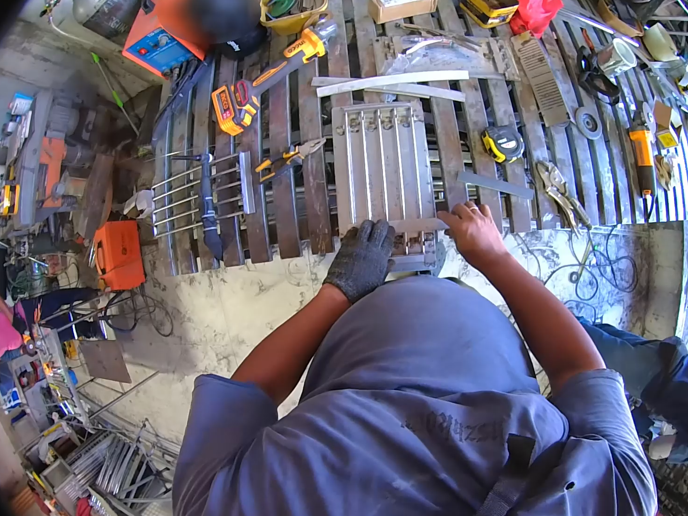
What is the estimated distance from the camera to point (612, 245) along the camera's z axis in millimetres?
1269

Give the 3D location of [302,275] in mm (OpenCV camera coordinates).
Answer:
(-228, 92, 1563)

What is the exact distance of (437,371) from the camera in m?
0.281

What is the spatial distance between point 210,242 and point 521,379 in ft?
2.189

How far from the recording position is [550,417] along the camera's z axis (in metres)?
0.196

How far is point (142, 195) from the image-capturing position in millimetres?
1404

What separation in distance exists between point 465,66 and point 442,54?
62mm

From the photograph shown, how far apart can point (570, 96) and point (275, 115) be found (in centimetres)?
77.0

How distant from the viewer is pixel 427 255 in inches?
23.41

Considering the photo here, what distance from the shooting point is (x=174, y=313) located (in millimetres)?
1738

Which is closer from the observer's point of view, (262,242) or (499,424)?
(499,424)

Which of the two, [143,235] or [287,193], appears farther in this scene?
[143,235]

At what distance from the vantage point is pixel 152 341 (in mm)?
1826

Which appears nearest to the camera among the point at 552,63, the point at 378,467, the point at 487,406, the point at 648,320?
the point at 378,467

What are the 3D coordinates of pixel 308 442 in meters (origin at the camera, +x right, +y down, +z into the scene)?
(-0.035, 0.154, 0.205)

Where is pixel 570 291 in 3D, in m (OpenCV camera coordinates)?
(1.373, 0.199, 1.349)

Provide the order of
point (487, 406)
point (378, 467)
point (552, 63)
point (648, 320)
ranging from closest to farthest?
point (378, 467) < point (487, 406) < point (552, 63) < point (648, 320)

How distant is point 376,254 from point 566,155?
55.4cm

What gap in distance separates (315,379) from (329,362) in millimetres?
35

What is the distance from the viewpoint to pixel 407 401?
0.829 ft

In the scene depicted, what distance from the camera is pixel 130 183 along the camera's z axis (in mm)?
1616

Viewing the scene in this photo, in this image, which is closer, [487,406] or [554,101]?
[487,406]

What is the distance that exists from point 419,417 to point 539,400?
130mm
